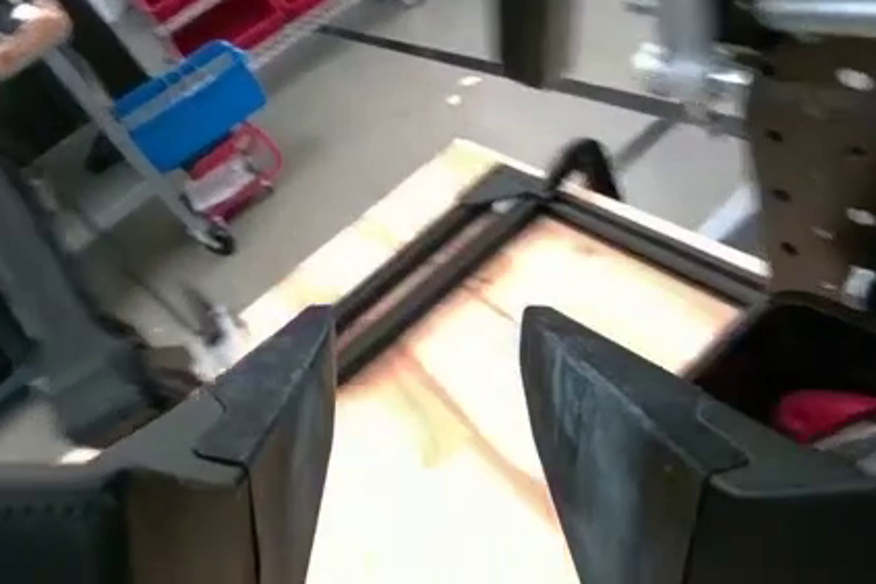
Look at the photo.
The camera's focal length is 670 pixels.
- the bin @ x=862, y=398 lateral displacement: Right: 15.9cm.
- camera depth of the bin @ x=862, y=398: 22.7cm.
- up-down alignment to the bin @ x=862, y=398, tool frame: Down: 8.3cm.
